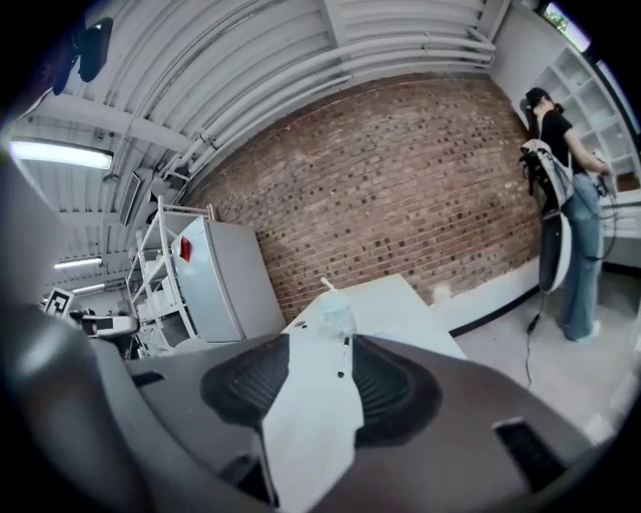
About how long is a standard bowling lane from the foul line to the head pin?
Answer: A standard bowling lane is about 18.3 metres (60 feet) from the foul line to the head pin.
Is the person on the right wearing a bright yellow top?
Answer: No, the person's top is black.
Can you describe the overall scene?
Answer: This is a wide fisheye view of an indoor room with a brick wall and a white ceiling lined with pipes. A white table and a pale fridge-like cabinet stand near the wall, with a white rack beside the cabinet. On the right, a person in a black top and blue jeans stands facing some white shelving.
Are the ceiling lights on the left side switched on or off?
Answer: Switched on
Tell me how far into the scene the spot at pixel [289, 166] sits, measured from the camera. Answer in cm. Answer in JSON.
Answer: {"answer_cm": 127.4}
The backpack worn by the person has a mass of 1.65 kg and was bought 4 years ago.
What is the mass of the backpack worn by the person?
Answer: The backpack has a mass of 1.65 kg.
